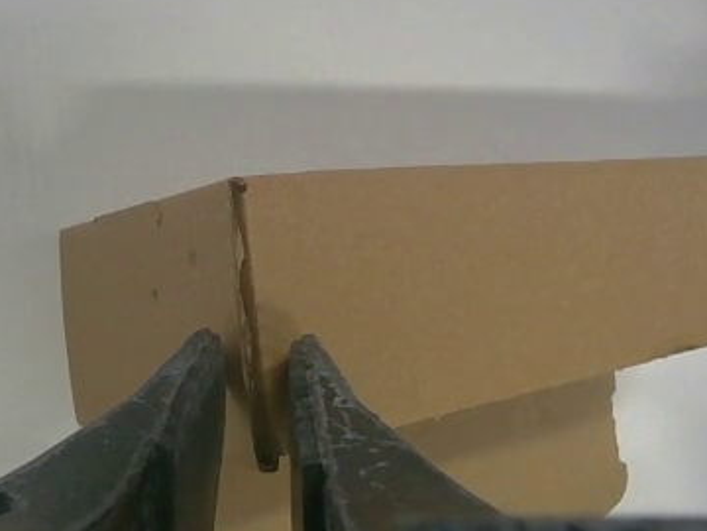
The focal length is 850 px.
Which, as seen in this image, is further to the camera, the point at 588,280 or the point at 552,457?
the point at 552,457

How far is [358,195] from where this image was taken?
0.163 metres

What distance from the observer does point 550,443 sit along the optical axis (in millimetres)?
326

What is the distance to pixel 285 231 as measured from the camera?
6.02 inches

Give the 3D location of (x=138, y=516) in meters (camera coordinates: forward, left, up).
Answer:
(0.073, 0.019, -0.022)

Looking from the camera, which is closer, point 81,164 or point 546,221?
point 546,221

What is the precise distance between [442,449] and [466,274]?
0.128m

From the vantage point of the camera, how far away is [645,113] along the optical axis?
15.30 inches

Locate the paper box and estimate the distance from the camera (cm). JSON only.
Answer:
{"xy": [499, 260], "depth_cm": 18.1}

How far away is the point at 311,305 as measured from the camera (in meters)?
0.153

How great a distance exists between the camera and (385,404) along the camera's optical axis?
0.159 m

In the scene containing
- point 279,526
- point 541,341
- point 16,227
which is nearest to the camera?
point 541,341

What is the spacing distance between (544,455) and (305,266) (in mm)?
200

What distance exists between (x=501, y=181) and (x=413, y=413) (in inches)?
2.17

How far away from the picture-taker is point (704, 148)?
0.416m

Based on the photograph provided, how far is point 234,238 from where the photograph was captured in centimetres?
14.8

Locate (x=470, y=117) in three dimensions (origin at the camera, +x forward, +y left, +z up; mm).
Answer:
(316, -43, 55)

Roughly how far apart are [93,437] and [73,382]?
12.8 cm
